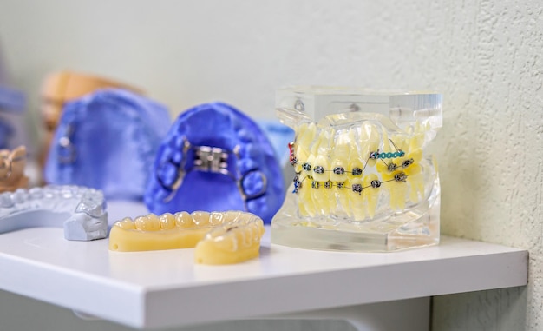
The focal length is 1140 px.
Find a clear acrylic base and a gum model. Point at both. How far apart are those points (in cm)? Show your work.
Clear acrylic base: at (362, 233), depth ≈ 45.6 cm
Gum model: at (360, 170), depth ≈ 46.2 cm
Offset in the image plane ≈ 2.5 cm
Depth offset = 46.2 − 45.6 = 0.6 cm
Distance = √(offset in the image plane² + depth offset²) = √(2.5² + 0.6²) = 2.6 cm
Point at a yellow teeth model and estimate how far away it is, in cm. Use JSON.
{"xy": [192, 234], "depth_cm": 45.7}
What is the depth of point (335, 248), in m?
0.458
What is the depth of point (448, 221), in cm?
50.3
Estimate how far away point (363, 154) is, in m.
0.463
